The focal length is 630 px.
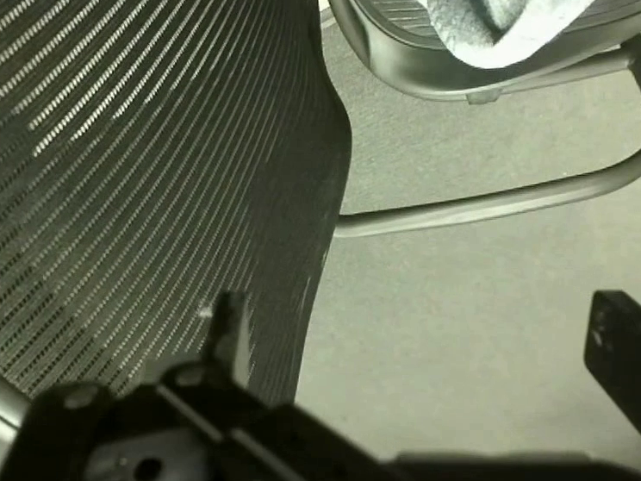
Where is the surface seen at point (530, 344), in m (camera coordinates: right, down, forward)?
(0.712, 0.354, 2.194)

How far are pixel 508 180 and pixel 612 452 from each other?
188.2 cm

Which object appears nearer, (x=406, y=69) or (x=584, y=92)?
(x=406, y=69)

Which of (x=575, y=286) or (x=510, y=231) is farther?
(x=575, y=286)

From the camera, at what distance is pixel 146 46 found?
1.032ft

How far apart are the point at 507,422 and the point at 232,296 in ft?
8.86

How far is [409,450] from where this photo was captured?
9.117 feet

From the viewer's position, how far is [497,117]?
1.47 metres

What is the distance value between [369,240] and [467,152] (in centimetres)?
36.7

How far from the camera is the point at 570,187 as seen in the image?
0.62 m

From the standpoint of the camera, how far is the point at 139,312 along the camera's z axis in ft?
1.14

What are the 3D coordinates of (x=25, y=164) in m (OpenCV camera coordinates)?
(-0.121, -0.031, 0.253)

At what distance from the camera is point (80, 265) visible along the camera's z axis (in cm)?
30.2

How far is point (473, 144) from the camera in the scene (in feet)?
4.99

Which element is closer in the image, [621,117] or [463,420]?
[621,117]

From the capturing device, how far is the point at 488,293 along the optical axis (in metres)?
1.96

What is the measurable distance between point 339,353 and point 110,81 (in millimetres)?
1948
